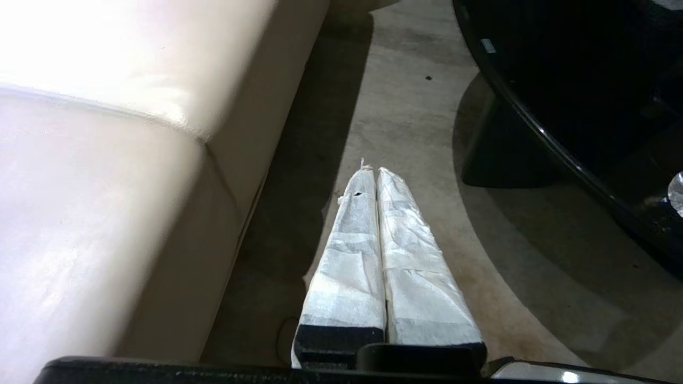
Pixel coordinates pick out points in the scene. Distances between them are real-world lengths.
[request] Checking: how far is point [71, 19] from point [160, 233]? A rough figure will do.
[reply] 30 centimetres
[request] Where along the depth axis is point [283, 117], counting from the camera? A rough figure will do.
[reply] 65 centimetres
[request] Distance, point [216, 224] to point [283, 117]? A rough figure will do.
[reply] 29 centimetres
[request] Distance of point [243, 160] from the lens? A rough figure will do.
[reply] 48 centimetres
